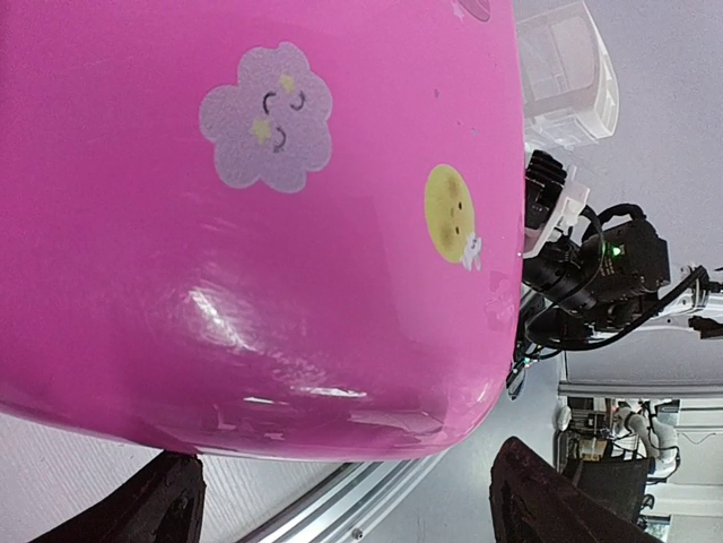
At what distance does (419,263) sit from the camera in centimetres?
10.5

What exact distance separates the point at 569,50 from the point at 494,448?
24.97 inches

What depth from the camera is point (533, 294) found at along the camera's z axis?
2.297 ft

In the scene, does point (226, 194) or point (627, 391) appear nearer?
point (226, 194)

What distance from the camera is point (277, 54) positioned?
8.1 cm

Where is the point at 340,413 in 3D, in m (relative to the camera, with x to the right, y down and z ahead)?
(-0.003, 0.036, 0.090)

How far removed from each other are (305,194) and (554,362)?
3.005ft

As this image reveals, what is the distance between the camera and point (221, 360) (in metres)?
0.074

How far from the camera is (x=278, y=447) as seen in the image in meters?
0.084

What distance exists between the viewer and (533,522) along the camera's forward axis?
6.9cm

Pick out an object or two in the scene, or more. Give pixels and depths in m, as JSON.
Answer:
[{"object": "pink shell", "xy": [282, 226], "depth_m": 0.082}]

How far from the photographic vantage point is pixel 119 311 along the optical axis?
0.208 feet

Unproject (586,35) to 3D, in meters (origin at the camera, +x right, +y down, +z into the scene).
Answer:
(0.328, -0.321, 0.404)

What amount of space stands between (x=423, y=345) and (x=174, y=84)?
0.090 metres

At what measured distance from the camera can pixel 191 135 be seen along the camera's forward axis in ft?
0.234

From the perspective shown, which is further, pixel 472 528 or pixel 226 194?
pixel 472 528

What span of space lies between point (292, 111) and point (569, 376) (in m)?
0.995

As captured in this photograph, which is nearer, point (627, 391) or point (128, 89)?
point (128, 89)
